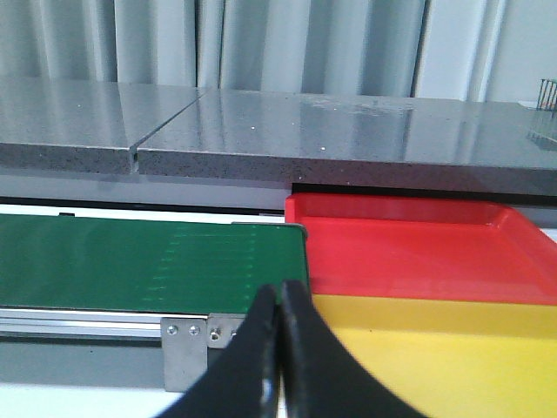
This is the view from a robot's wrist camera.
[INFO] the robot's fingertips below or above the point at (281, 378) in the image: above
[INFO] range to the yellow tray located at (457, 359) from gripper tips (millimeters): 312
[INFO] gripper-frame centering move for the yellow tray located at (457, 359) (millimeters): right: 150, then down: 186
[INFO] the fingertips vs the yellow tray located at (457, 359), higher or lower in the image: higher
